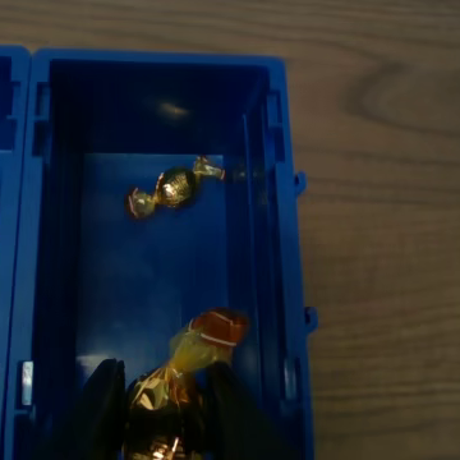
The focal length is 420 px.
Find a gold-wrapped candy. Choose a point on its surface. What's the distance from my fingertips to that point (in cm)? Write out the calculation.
Where the fingertips would meet: at (174, 362), depth ≈ 9.9 cm
Gold-wrapped candy: at (173, 193), depth ≈ 22.0 cm
Ahead = object depth - fingertip depth = 22.0 - 9.9 = 12.1 cm
Right of the fingertips ≈ 0.0 cm
Down from the fingertips ≈ -5.2 cm
Distance = sqrt(ahead^2 + right^2 + down^2) = sqrt(12.1^2 + 0.0^2 + (-5.2)^2) = 13.2 cm
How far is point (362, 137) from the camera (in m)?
0.26
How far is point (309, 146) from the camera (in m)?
0.25
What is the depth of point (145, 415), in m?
0.08
